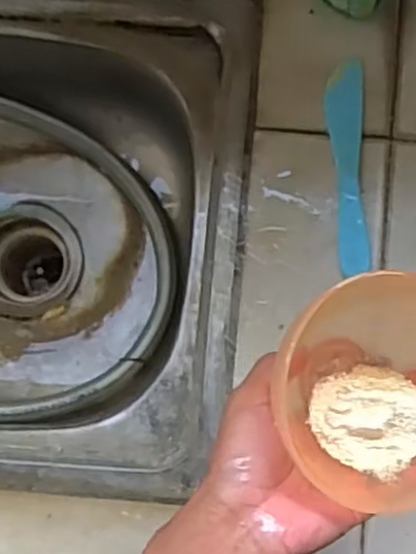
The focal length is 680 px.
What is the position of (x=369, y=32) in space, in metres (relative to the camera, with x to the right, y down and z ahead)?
(0.130, -0.189, 0.568)

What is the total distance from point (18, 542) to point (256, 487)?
10.09 inches

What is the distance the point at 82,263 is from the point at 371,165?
0.296m

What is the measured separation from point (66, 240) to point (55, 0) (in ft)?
0.656

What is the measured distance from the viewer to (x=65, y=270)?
0.699m

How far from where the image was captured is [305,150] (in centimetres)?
55.3

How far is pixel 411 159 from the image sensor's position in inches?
21.27

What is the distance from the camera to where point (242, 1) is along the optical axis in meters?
0.594

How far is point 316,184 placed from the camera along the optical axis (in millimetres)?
545

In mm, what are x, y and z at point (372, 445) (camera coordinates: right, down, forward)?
(94, 96, 373)

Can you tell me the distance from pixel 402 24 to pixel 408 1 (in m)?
0.020

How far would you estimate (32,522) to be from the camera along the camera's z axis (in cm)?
51.2

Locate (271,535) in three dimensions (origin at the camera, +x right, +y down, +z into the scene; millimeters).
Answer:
(30, 128, 321)

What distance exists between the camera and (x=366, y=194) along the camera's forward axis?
0.537 metres

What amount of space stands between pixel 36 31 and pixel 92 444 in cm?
33.9

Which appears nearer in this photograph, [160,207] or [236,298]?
[236,298]

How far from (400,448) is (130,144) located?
1.451 feet

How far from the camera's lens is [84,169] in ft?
2.344

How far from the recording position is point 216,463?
33.9 cm
